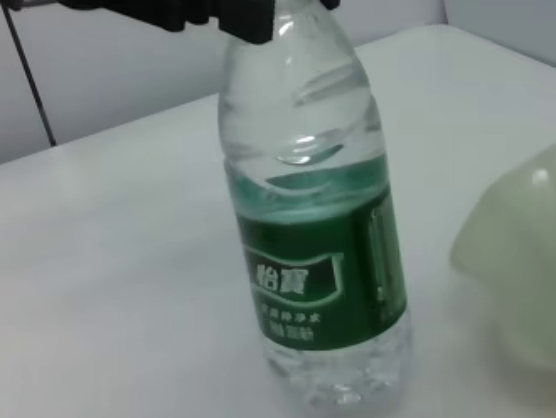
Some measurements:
(1) Looking at this photo, what's the depth of point (x=437, y=268)? Measure in centimetres. Just the number.
Solution: 54.0
(2) Does this frame include the bottle?
Solution: Yep
(3) Estimate depth: point (x=467, y=321). Measure in centimetres. Just the number.
Solution: 49.2
